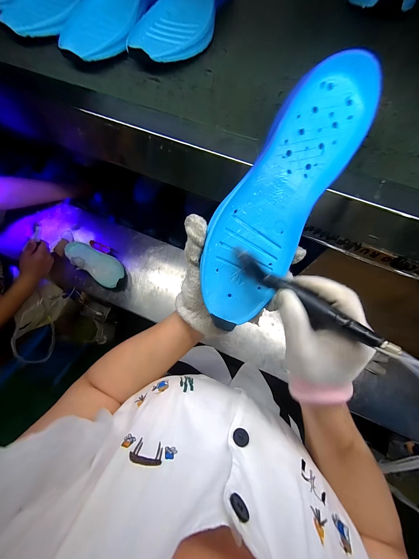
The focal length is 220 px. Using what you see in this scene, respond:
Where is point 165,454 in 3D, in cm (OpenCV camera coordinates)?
(-3.8, 15.1, 18.9)

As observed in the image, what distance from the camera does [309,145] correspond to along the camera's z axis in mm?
231

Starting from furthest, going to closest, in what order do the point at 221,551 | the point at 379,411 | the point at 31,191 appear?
the point at 31,191 → the point at 379,411 → the point at 221,551

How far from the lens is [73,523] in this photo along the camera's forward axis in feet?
0.459

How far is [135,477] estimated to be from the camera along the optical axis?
0.557 feet

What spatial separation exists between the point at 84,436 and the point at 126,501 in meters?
0.055

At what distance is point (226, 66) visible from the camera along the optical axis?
333 mm

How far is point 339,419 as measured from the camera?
0.705 ft

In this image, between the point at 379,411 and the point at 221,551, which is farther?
the point at 379,411

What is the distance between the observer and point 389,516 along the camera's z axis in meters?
0.239

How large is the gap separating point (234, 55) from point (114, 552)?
0.558 m

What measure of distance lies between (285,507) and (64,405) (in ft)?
0.841

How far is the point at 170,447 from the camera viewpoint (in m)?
0.196

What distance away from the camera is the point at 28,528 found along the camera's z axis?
0.132 meters

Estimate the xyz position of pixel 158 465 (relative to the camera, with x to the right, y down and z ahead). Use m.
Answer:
(-0.042, 0.153, 0.181)

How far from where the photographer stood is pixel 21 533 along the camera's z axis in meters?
0.130

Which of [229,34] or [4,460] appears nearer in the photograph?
[4,460]

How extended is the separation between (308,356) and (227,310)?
0.099 meters

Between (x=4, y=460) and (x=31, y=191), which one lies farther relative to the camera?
(x=31, y=191)

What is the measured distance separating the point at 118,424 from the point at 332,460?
222mm

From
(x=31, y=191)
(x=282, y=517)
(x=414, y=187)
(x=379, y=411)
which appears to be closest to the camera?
(x=282, y=517)

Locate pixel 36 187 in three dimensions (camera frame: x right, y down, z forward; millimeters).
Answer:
(-549, -292, 698)

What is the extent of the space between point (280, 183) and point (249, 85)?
198 millimetres
